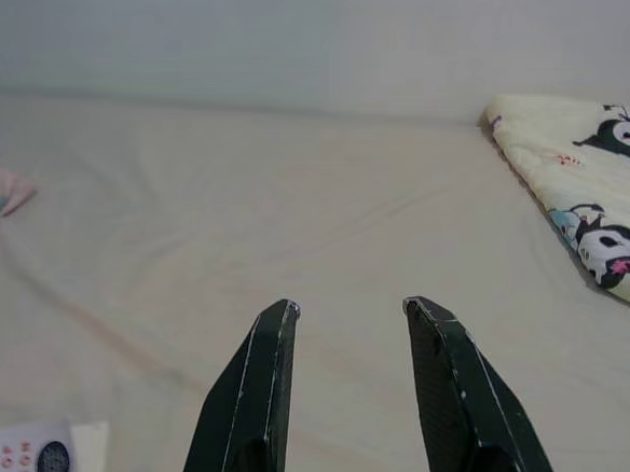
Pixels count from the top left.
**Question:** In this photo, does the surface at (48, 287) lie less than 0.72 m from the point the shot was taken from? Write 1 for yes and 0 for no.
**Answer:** 1

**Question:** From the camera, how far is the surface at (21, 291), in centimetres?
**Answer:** It's 54.5 cm away.

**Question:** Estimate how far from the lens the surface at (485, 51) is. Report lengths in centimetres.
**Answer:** 91.9 cm or so.

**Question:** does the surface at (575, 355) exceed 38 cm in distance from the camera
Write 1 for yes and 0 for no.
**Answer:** 1

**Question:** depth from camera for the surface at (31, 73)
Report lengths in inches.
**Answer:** Roughly 35.3 in.

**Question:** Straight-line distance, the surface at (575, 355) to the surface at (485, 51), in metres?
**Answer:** Close to 0.654 m.

